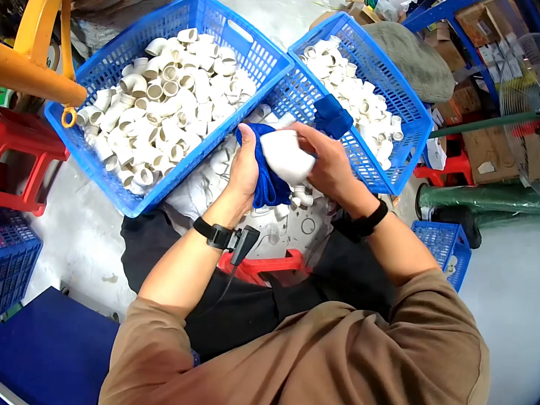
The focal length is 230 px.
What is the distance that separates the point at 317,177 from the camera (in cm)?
34.8

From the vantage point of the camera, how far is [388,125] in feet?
3.39

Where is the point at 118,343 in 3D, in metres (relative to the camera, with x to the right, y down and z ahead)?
(-0.207, 0.200, 0.219)

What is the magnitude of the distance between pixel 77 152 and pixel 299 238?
101.6cm

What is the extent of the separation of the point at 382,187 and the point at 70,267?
1468mm

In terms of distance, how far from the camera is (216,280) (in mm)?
434

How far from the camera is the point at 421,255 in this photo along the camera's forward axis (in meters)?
0.31

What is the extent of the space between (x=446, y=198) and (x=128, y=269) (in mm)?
1944

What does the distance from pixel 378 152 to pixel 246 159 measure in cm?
75.1

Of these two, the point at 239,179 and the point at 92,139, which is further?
the point at 92,139

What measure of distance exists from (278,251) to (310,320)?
76.7 centimetres

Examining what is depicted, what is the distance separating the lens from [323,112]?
0.69 metres

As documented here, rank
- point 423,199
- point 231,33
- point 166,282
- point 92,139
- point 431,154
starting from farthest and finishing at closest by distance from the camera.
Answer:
point 423,199
point 431,154
point 231,33
point 92,139
point 166,282

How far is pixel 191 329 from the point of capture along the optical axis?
0.38 metres

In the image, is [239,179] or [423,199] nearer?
[239,179]

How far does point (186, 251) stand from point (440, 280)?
0.41 m

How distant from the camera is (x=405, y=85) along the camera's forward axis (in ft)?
2.71

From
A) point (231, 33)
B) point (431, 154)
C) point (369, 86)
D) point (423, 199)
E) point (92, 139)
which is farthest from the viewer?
point (423, 199)

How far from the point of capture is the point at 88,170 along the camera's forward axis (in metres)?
0.44

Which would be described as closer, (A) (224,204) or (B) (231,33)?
(A) (224,204)

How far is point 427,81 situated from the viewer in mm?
844

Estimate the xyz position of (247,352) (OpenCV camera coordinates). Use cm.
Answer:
(-3.1, 23.2, 29.3)

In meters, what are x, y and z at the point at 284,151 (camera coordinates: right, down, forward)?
(0.021, -0.074, 0.327)
